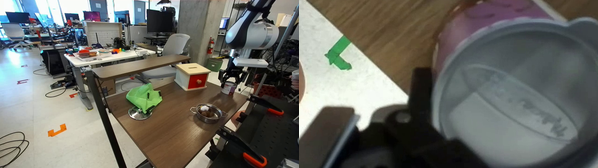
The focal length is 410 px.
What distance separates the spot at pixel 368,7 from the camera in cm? roughly 18.5 centimetres
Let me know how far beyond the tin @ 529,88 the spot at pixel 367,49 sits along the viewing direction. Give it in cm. roughly 4.9 centimetres
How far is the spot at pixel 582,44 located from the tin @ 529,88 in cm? roughly 2.4 centimetres
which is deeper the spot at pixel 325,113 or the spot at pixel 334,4 the spot at pixel 334,4
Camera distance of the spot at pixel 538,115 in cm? roughly 14.7 centimetres
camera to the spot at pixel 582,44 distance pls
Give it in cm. roughly 13.8 centimetres
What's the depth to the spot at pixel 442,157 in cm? roughly 9.6 centimetres
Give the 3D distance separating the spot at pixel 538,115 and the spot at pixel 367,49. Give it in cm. roughly 9.0 centimetres
